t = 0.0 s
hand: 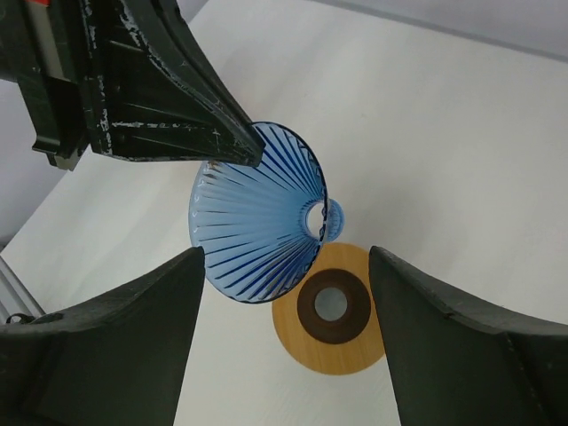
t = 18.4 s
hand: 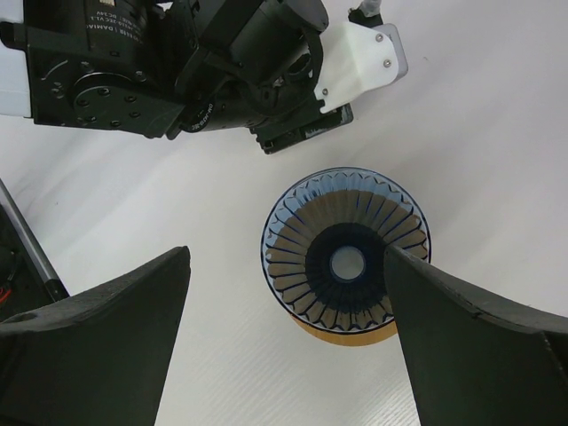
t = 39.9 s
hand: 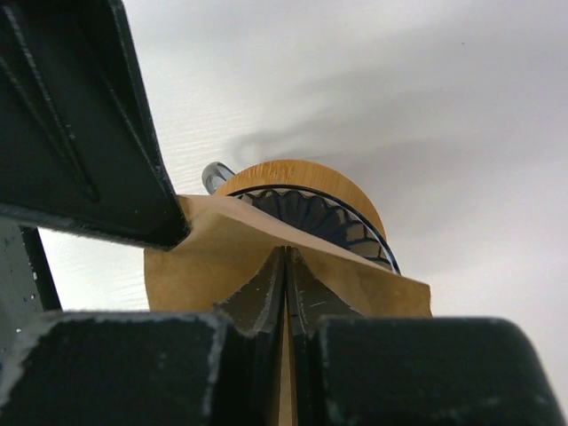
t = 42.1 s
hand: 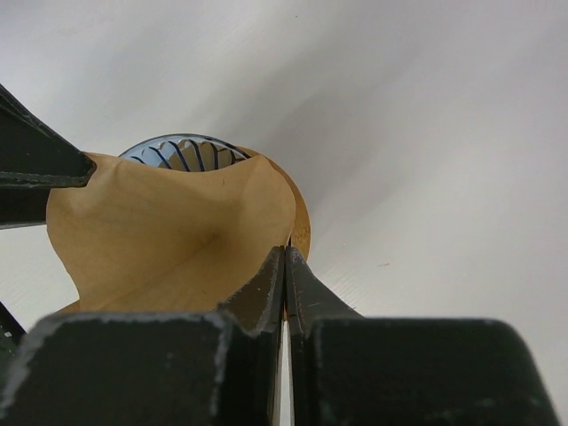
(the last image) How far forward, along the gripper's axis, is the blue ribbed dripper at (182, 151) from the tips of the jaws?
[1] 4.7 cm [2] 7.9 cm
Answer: [1] 4.7 cm
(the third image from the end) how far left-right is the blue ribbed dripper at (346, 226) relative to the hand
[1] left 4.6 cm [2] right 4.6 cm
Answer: [2] right 4.6 cm
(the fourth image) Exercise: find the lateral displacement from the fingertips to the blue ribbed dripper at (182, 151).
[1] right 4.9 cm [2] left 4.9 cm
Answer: [2] left 4.9 cm
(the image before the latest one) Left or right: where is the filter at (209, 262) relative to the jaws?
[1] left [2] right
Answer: [1] left
